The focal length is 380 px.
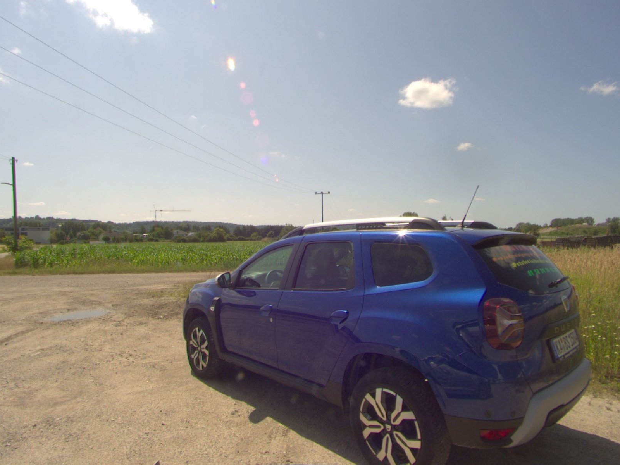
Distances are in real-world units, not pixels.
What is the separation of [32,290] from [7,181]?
88.6ft

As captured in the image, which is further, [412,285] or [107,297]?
[107,297]

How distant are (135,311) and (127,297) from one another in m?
2.25

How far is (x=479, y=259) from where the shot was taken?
7.64 ft

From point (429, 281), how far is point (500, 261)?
17.4 inches

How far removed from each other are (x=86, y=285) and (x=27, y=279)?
3590mm

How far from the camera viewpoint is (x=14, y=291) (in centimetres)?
1102

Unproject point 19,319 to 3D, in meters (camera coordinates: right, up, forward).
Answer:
(-5.67, -1.64, 7.20)

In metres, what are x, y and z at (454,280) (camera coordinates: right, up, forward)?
(0.87, -0.28, 2.33)

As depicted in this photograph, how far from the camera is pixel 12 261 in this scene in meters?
20.8

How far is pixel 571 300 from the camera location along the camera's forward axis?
2.41 metres

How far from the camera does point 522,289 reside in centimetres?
215

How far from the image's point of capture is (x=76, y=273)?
1623 cm

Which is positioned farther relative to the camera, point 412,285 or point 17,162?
point 17,162

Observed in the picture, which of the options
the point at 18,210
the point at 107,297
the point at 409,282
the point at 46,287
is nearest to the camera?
the point at 409,282

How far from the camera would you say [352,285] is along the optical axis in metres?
2.82

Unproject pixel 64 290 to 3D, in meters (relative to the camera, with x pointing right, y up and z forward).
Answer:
(-7.64, -1.72, 11.56)

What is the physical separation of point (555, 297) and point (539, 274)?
16cm

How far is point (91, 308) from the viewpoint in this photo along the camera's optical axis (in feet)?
28.5

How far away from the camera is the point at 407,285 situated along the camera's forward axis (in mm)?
2533

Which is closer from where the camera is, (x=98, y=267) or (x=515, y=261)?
(x=515, y=261)

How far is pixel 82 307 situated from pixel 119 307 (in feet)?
2.99

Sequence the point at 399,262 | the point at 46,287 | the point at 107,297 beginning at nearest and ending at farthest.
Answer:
the point at 399,262 → the point at 107,297 → the point at 46,287
